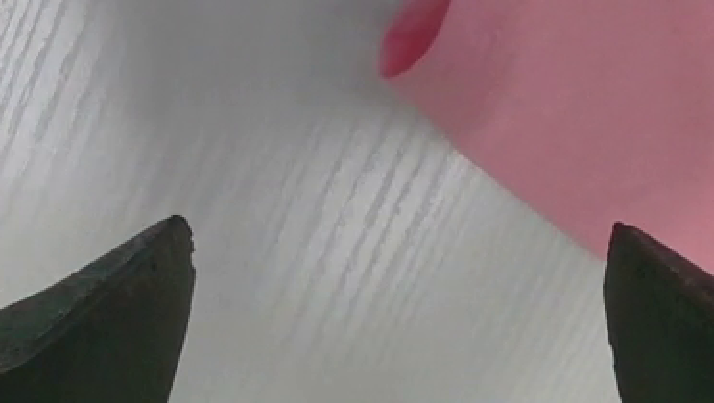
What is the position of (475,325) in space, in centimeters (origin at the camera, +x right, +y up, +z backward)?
(3.0, -3.1, -21.1)

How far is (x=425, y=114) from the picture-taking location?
0.607 feet

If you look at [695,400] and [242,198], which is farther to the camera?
[242,198]

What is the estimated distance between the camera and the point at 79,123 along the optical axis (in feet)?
0.573

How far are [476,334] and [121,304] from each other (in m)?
0.119

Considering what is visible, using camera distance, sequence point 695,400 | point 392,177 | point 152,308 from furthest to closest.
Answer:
point 392,177 > point 152,308 > point 695,400

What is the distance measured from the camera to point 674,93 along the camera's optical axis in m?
0.192

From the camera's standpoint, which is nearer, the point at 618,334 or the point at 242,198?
the point at 618,334

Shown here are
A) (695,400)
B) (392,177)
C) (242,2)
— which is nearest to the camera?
(695,400)

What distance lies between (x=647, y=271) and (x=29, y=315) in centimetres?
8.4

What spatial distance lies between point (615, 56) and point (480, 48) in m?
0.032

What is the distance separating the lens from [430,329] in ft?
0.688

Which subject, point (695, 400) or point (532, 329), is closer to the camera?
point (695, 400)

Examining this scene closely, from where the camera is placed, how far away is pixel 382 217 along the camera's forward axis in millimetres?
195

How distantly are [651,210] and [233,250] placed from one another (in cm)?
10.3

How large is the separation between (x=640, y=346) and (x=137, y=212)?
4.36 inches

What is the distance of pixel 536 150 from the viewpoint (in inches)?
7.58

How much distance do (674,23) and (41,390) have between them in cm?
15.5

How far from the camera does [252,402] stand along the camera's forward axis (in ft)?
0.690

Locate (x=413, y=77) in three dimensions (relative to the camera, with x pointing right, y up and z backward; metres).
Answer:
(0.013, 0.027, -0.181)

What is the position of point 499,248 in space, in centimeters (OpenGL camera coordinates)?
(3.5, -1.1, -20.3)

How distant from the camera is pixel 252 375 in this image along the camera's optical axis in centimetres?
20.7

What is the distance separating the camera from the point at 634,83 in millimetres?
189
